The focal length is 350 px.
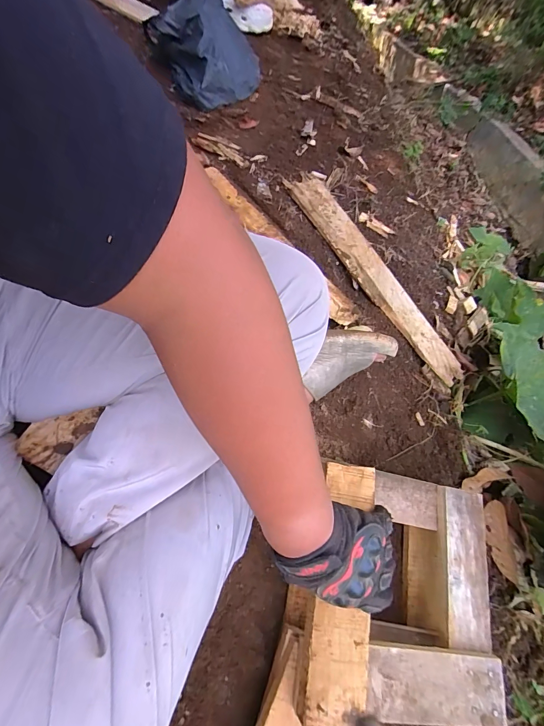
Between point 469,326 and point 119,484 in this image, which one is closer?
point 119,484

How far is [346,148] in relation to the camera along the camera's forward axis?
36.70 inches

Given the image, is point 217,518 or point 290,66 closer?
point 217,518

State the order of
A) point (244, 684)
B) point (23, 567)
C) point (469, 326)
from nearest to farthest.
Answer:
point (23, 567) → point (244, 684) → point (469, 326)

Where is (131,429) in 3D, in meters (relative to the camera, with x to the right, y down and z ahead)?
(-0.140, 0.066, 0.347)

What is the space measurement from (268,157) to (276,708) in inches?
37.07

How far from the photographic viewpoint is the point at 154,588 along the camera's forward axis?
0.298 m

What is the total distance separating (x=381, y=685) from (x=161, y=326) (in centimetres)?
43.2

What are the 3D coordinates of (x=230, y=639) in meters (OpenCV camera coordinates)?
(-0.049, 0.329, 0.416)

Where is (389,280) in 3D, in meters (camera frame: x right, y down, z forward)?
(0.247, -0.173, 0.731)

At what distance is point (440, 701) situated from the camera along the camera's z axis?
0.369 m

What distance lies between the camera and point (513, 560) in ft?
1.899

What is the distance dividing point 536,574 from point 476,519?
26.9 cm

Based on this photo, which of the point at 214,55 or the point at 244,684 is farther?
the point at 214,55

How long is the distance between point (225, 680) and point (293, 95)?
126.9cm

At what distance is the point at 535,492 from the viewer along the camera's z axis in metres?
0.612

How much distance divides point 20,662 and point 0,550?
8.4cm

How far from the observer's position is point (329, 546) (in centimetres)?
29.7

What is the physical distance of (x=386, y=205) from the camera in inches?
34.70

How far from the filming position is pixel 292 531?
273 mm

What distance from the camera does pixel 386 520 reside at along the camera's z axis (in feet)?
1.216

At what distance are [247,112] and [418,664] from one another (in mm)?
1099

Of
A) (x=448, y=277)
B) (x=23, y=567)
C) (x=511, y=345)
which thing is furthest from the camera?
(x=448, y=277)
